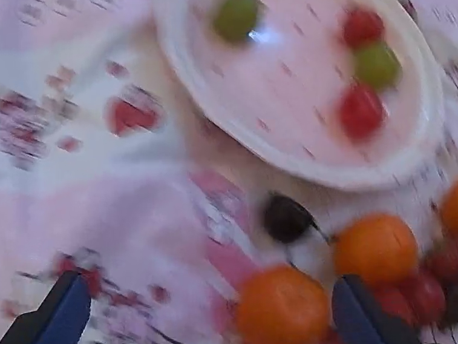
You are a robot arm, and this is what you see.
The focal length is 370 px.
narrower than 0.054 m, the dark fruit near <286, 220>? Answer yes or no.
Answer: Yes
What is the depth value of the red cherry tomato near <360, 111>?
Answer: 20 cm
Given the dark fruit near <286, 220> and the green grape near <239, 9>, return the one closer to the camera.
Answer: The dark fruit
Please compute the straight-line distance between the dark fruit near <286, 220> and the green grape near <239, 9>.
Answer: 12 cm
